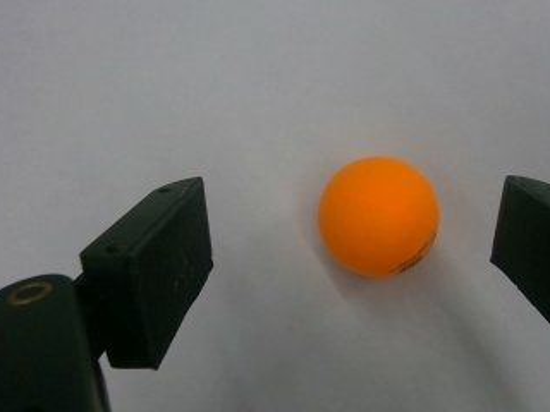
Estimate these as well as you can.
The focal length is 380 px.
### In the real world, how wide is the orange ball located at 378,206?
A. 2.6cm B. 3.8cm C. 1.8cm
B. 3.8cm

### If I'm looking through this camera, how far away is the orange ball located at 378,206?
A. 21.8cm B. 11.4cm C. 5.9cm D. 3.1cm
B. 11.4cm

